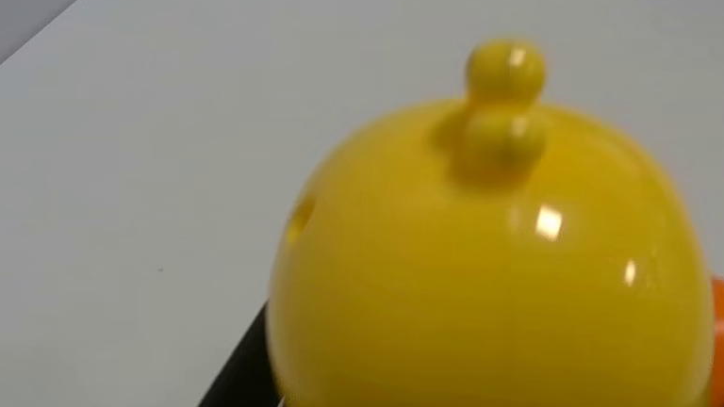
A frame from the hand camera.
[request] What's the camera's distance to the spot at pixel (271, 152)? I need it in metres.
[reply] The depth is 0.252 metres.
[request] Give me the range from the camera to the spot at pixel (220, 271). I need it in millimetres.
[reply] Depth: 215 millimetres.
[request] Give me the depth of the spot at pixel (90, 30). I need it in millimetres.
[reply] 338 millimetres or so.
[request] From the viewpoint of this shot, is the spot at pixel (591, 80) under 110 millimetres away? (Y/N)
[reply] N
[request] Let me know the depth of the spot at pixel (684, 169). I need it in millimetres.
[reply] Somewhere near 211 millimetres.
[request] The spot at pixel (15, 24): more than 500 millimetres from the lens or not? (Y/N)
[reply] N
